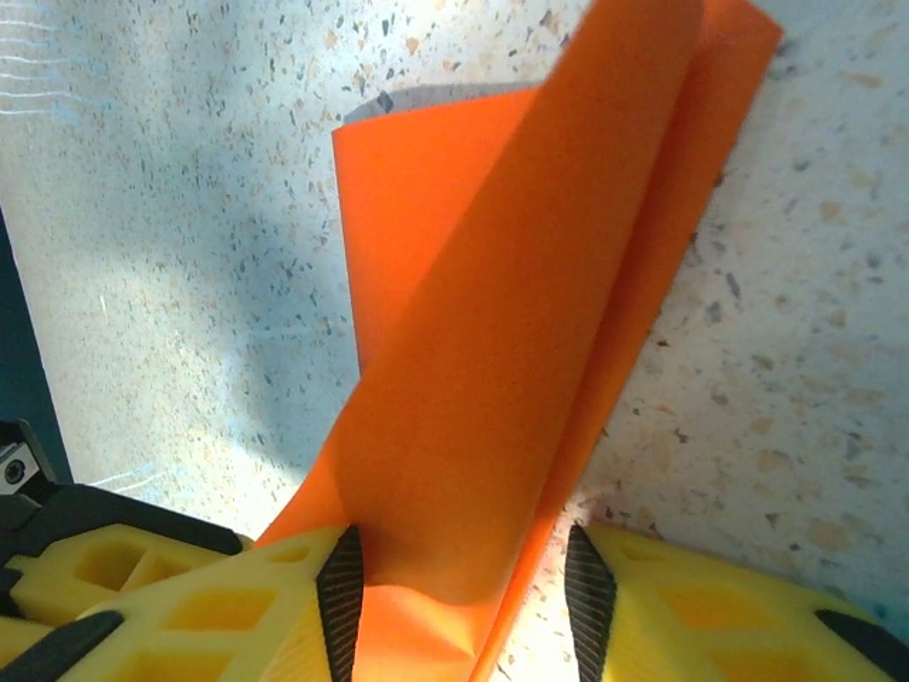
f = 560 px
Follow the gripper's pointing line: does it get within 2 centimetres of the paper at (497, 327)?
=> No.
